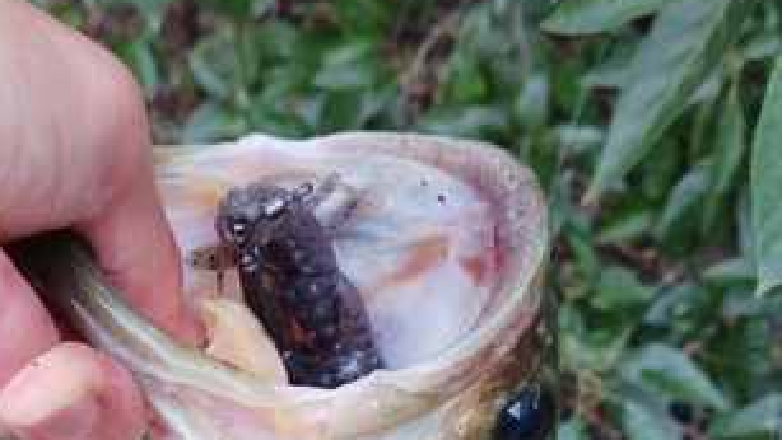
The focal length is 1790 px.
What's the range from the camera to the dark soft plastic lure at (299, 281)? (Unit: cm) -> 50.2 centimetres.
Tell me if pixel (225, 326) is beyond 20 centimetres from the camera. -> Yep.
Q: distance between the dark soft plastic lure at (299, 281) and pixel (225, 326)? (Unit: cm) -> 2.7 centimetres.
delta depth pixel (317, 113) vs pixel (324, 362)? (Unit: cm) -> 35.7 centimetres.
Is pixel (276, 268) more distant from the camera than 20 centimetres? -> Yep.
What distance separates pixel (324, 362) from pixel (317, 113)? (Unit: cm) -> 38.2 centimetres.
